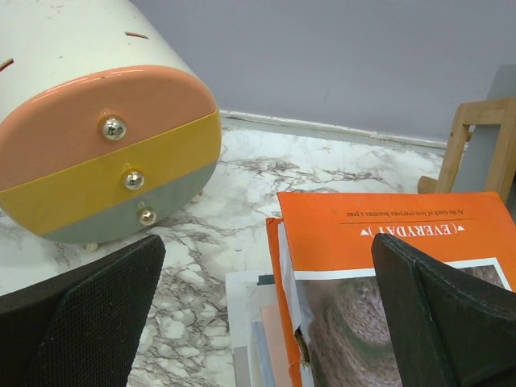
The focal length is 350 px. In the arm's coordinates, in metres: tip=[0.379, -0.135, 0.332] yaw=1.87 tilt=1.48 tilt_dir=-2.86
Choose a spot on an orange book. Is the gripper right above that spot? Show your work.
Orange book: at (458, 226)
Going straight down, the gripper lands at: (252, 314)
Offset right in the picture: about 0.135 m
Offset up in the picture: about 0.048 m
Picture right, in the arm's axes = (cos(yaw), sin(yaw)) = (cos(1.87), sin(1.87)) = (-0.295, 0.956)
Picture up, in the arm's axes = (-sin(yaw), cos(yaw)) = (-0.956, -0.295)
Move = offset right * picture right + offset up * picture up = 0.135 * (-0.295, 0.956) + 0.048 * (-0.956, -0.295) = (-0.086, 0.115) m
Target = tip + move = (0.379, -0.135) + (-0.086, 0.115) = (0.293, -0.020) m
Length of the move = sqrt((-0.086)^2 + 0.115^2) = 0.144 m
Lined up (within 0.02 m)? 0.144 >= 0.02, so no
